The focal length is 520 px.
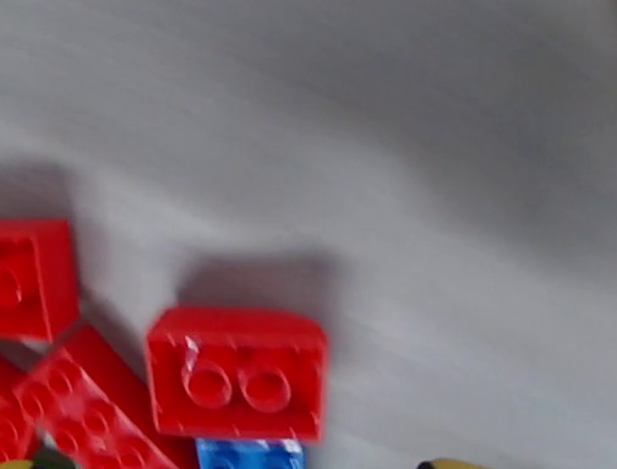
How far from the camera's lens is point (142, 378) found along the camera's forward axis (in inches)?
6.20

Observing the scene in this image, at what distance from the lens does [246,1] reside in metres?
0.128

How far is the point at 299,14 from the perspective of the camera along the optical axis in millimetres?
128

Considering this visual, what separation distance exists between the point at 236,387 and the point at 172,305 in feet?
0.108

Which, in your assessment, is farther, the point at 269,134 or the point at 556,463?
the point at 556,463

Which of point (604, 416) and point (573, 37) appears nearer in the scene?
point (573, 37)

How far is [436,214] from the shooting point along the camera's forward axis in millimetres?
140

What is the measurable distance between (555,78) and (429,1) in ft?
0.138

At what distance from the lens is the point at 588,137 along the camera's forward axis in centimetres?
13.2

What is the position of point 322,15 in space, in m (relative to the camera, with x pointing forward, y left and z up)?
(0.128, -0.005, 0.058)

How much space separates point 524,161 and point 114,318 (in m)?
0.132

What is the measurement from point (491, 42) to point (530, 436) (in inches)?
5.05

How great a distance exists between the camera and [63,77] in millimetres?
134

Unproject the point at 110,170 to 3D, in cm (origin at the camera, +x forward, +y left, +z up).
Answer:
(14.1, 5.6, 1.9)

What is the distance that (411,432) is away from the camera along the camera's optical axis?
6.23 inches

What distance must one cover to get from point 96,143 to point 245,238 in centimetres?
5.1

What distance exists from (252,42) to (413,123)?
0.048 meters

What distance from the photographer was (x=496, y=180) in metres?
0.137

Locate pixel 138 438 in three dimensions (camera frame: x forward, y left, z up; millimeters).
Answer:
(142, 50, -62)

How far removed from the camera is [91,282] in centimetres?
15.0
